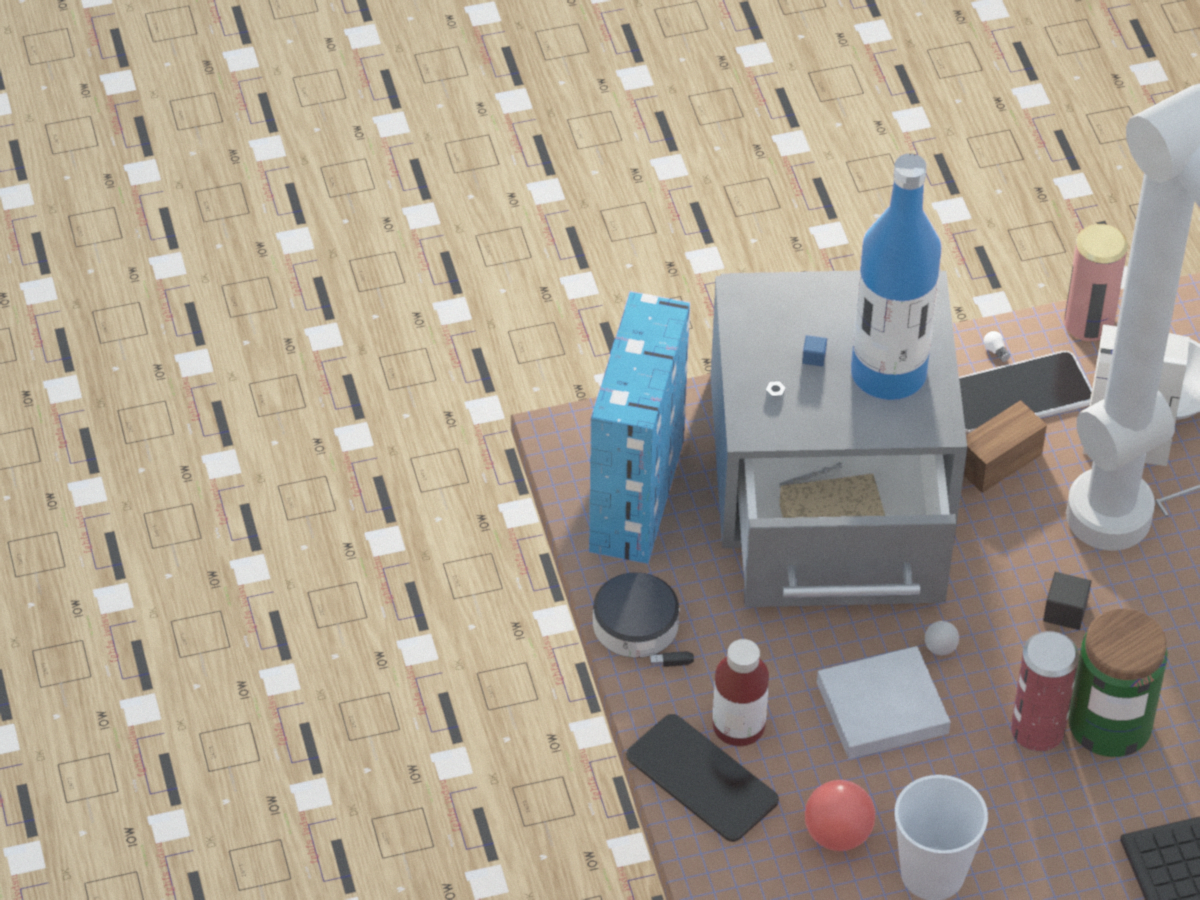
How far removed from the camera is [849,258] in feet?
16.52

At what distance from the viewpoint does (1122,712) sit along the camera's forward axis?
12.244 ft

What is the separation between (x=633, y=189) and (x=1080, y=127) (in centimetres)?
60.3

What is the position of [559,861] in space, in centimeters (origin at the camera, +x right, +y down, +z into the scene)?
(-4.6, 46.9, 446.7)

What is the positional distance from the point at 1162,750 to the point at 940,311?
0.50m

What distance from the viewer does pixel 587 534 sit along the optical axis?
3.96m

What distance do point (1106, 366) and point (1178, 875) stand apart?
53.4 cm

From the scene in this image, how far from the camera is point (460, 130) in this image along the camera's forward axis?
16.955ft

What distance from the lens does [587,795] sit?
4.52 m

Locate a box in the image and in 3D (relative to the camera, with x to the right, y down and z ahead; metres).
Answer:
(638,427), at (0.037, -0.022, 3.770)

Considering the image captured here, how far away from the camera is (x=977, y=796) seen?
3.65 meters

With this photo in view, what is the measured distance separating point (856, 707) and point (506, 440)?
3.715ft

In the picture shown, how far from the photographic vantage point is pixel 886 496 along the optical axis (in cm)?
397.6

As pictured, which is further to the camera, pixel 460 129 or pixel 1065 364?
pixel 460 129

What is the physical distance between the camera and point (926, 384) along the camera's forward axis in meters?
3.88

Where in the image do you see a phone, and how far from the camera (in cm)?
(702,777), 377.0 cm

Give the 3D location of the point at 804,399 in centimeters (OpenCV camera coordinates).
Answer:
(20.2, -5.0, 387.0)

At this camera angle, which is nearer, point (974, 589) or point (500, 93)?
point (974, 589)

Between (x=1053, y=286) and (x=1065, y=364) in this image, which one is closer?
(x=1065, y=364)
